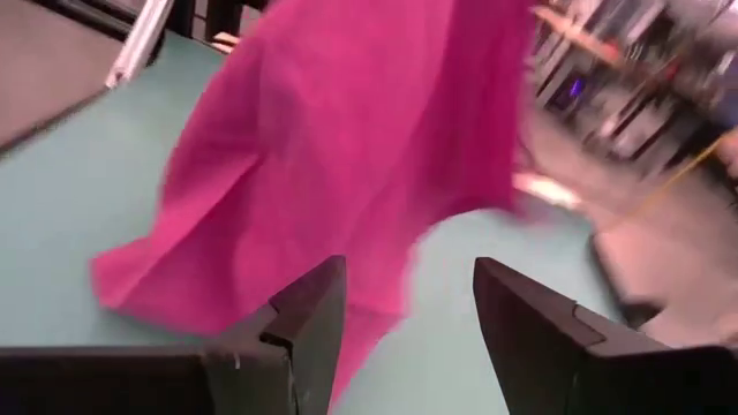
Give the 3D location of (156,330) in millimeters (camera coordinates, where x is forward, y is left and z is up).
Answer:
(270, 157, -88)

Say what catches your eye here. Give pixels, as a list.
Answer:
- towel (347, 151)

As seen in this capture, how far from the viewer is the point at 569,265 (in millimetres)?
567

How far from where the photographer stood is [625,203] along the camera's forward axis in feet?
10.584

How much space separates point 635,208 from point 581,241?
3.234m

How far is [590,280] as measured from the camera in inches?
22.24

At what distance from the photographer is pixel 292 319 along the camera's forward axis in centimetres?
6.7

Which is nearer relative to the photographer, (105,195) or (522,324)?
(522,324)

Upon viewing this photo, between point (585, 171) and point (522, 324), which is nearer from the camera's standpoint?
point (522, 324)

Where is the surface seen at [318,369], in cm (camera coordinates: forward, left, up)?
(7.5, 1.0, -3.2)

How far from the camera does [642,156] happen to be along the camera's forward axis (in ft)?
13.276

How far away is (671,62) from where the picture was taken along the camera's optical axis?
3694 mm

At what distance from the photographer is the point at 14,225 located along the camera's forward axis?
279 millimetres

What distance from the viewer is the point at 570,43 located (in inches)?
166.01

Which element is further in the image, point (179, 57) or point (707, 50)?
point (707, 50)

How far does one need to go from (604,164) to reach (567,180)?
0.963 meters

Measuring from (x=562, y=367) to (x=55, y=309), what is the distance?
31.6 centimetres

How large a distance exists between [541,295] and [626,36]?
503.2cm
